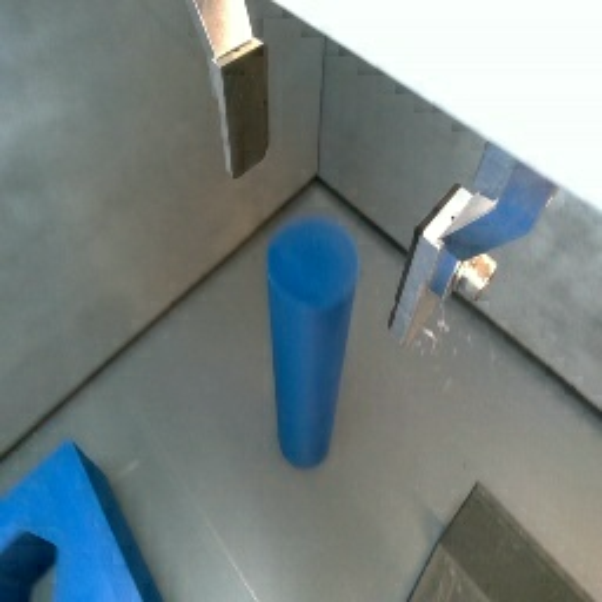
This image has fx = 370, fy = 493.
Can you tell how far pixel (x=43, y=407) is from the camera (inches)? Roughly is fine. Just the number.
11

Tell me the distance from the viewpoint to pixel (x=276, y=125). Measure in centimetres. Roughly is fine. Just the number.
38

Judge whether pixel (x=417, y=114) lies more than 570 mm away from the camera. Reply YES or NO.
NO

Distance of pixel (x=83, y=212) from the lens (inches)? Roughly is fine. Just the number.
11

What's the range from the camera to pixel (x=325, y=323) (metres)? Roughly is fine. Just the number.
0.16

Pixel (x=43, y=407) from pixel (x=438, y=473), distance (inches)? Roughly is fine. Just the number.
12

